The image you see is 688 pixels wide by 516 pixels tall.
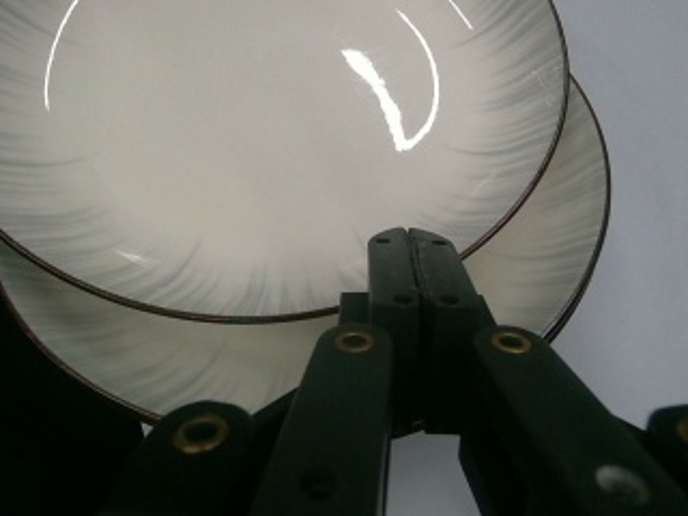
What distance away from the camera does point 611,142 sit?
7.35 inches

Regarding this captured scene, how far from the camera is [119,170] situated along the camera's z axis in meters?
0.184

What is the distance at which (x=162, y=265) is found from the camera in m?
0.163

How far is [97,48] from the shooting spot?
0.636 feet

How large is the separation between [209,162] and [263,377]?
0.315 ft

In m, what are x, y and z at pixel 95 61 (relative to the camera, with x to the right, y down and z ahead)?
(-0.100, -0.080, 0.193)

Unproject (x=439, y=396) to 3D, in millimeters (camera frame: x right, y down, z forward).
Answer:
(17, 24, 79)

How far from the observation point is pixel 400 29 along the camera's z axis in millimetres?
201

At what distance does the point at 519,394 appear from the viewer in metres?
0.059

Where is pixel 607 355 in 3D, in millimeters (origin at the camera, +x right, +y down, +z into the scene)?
(82, 31, 141)

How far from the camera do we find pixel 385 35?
0.667ft

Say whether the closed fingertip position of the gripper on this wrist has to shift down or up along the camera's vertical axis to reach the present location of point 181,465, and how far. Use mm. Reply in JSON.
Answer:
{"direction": "down", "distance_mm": 17}

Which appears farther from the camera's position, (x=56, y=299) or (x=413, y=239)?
(x=56, y=299)

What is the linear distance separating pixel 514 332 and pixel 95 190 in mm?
162

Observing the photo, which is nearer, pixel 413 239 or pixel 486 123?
pixel 413 239

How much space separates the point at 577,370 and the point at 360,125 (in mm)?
123

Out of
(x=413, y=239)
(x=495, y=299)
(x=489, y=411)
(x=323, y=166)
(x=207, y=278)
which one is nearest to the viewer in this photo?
(x=489, y=411)

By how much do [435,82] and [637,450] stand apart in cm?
17.2

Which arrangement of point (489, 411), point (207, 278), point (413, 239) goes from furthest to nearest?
point (207, 278)
point (413, 239)
point (489, 411)

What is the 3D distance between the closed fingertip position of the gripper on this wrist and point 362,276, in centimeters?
5.1

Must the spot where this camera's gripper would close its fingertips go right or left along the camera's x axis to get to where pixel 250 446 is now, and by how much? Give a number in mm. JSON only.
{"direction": "left", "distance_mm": 26}

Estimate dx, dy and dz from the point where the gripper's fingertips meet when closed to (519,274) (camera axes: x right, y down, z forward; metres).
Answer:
(0.037, -0.002, 0.023)

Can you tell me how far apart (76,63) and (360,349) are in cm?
18.6

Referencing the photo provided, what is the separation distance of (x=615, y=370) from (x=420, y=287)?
0.298 feet

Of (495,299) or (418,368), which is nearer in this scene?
(418,368)

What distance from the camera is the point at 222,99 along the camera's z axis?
199mm

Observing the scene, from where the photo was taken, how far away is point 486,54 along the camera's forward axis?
0.180 meters
